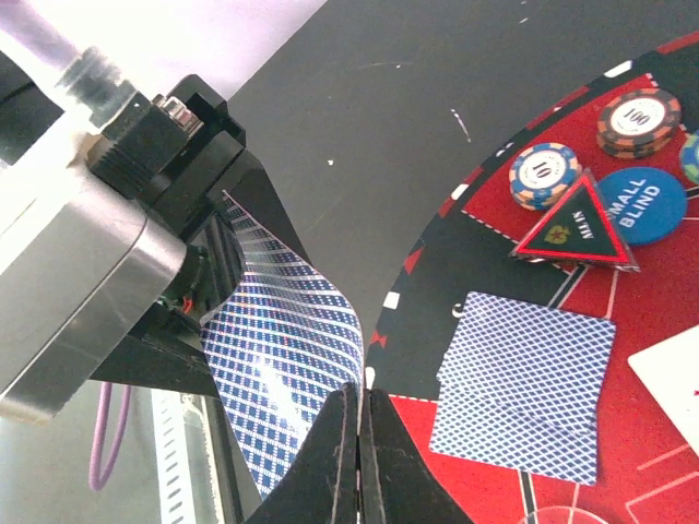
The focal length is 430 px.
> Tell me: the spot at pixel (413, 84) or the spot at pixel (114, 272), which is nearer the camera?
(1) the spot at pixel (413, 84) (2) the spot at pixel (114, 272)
2
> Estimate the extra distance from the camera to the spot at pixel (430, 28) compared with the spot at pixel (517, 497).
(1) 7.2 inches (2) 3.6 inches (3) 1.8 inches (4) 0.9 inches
1
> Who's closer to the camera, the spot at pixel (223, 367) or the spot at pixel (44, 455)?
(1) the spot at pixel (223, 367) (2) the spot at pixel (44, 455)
1
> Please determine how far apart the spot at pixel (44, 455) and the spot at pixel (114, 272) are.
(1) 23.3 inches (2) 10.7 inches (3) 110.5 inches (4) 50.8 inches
1
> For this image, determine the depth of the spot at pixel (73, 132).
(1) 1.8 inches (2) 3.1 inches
2
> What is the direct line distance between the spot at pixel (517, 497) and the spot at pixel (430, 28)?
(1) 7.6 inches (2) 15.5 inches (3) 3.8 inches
2
